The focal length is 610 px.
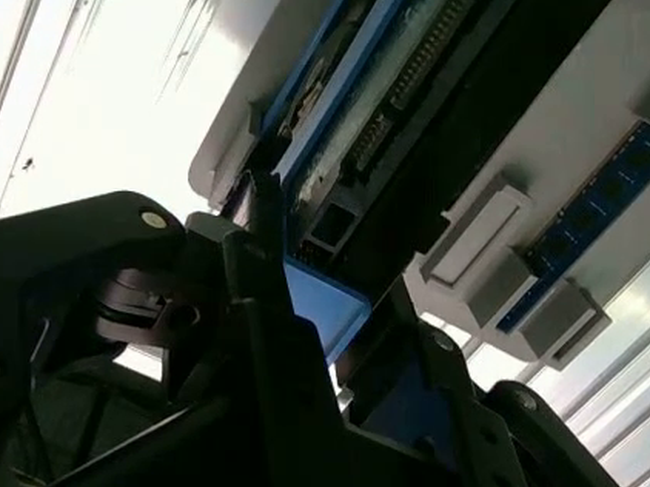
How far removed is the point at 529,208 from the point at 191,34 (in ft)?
0.526

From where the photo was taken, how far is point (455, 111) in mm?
109

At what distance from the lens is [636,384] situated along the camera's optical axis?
35.2cm

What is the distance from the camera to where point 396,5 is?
13.4cm

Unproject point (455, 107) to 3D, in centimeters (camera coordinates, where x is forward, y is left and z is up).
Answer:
(10.9, -2.2, 2.3)

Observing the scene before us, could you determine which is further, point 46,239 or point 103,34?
point 103,34

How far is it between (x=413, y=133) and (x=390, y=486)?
2.40 inches

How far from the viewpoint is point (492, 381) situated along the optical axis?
13.49 inches

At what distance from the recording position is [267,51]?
9.78 inches

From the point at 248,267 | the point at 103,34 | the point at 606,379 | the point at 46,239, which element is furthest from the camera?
the point at 606,379

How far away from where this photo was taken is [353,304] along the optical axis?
0.393 feet

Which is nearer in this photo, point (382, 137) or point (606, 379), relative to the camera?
point (382, 137)

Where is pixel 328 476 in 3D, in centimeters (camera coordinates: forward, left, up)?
(6.9, 0.0, -2.7)

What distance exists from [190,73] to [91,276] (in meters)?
0.181

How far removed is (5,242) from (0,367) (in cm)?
2.4

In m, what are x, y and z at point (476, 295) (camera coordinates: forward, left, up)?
(0.303, -0.073, -0.025)

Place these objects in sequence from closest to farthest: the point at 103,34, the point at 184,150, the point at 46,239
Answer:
1. the point at 46,239
2. the point at 103,34
3. the point at 184,150

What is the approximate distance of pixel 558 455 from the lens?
107mm

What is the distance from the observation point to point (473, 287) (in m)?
0.302

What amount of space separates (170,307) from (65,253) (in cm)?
2.4

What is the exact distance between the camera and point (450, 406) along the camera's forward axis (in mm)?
99

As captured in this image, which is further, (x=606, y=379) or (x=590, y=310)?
(x=606, y=379)

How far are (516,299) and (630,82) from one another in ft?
0.331
